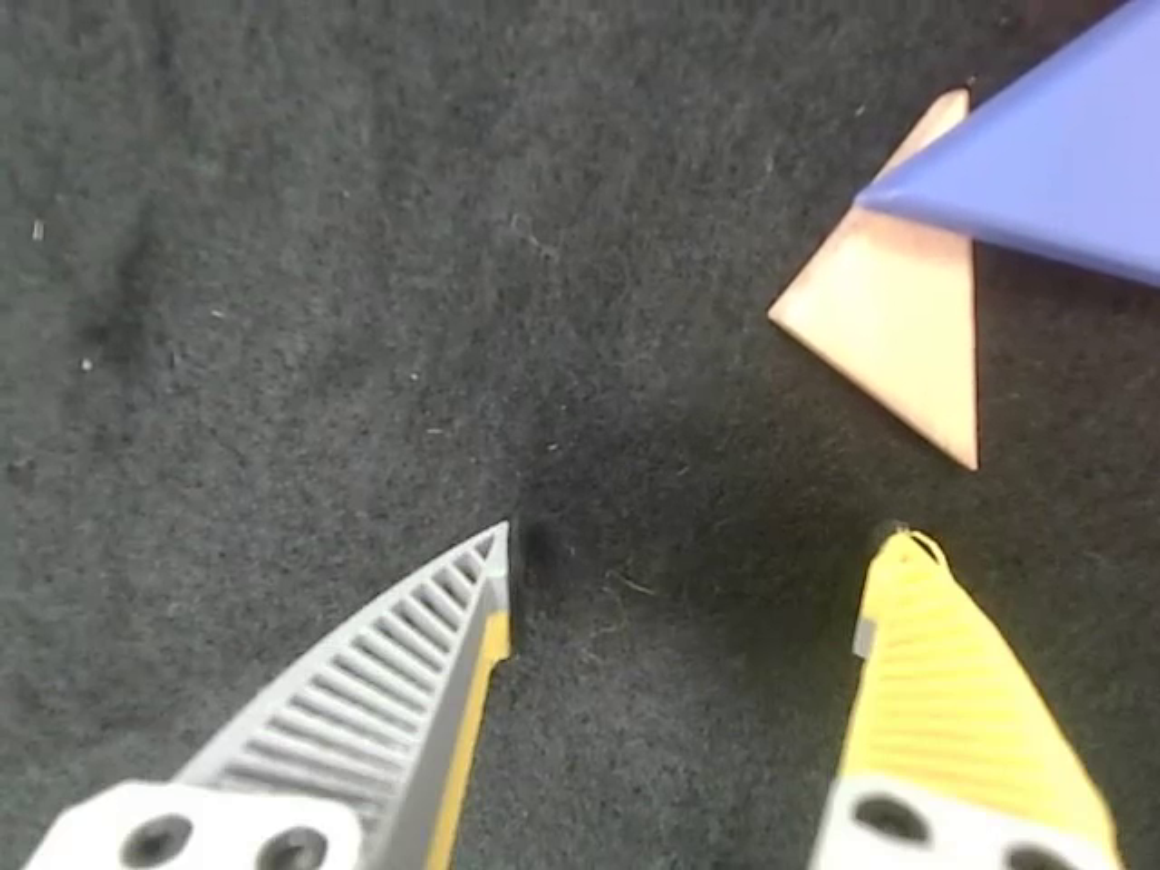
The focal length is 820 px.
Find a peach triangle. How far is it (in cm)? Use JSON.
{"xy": [896, 336], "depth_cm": 11.3}
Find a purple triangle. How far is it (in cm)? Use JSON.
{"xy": [1052, 154], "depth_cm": 10.0}
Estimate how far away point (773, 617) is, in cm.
13.2
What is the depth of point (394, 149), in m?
0.112
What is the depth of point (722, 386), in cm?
12.1
